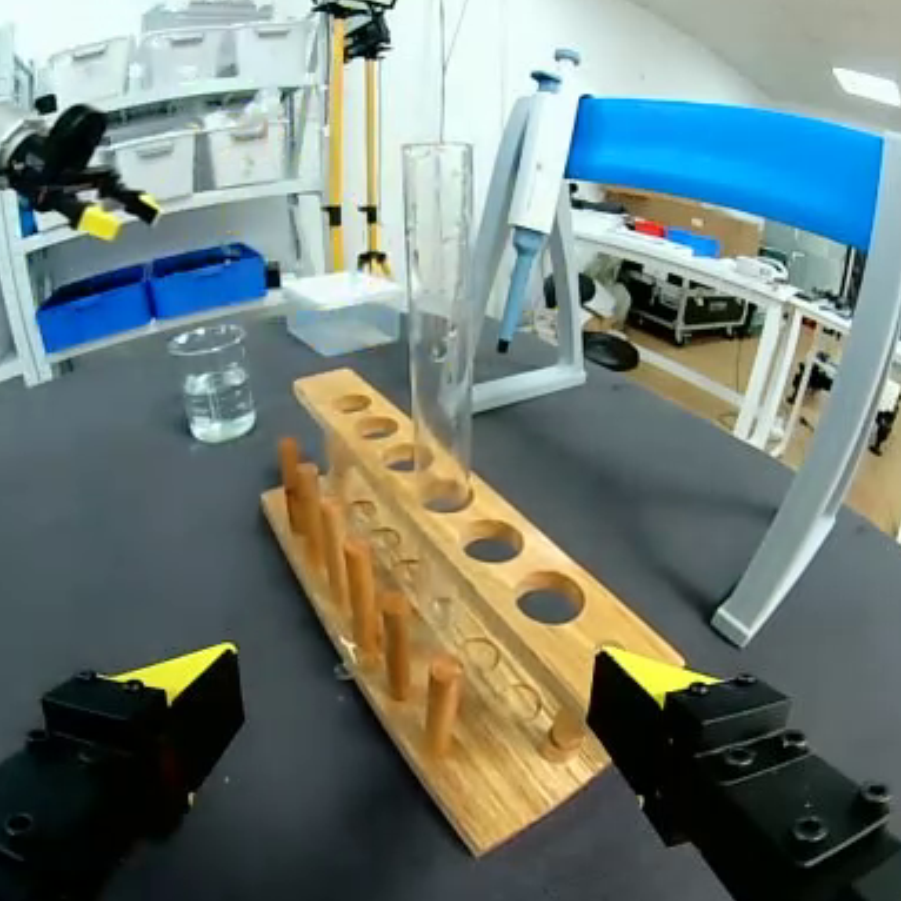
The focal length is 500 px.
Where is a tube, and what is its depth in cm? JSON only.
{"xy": [438, 170], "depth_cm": 11.5}
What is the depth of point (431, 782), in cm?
16.0
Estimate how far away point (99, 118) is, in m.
0.33
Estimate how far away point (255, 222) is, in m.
1.98
